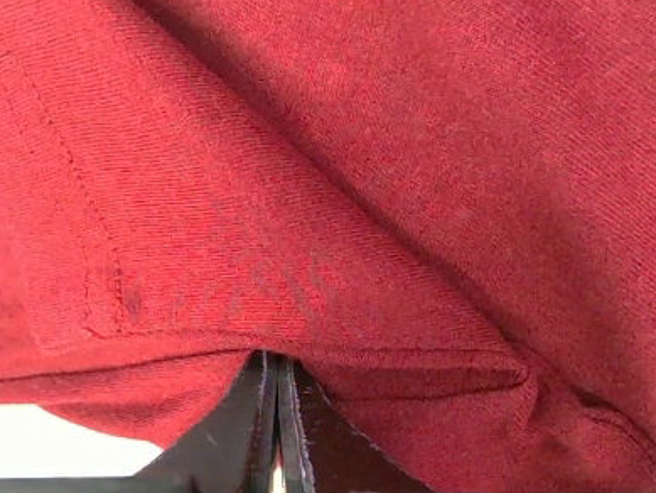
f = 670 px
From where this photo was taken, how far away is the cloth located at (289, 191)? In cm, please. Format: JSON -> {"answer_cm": 11.5}
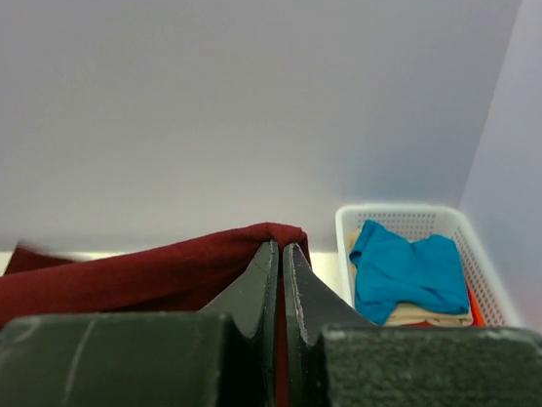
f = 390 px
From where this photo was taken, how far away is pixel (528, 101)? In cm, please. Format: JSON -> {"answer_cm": 54.6}
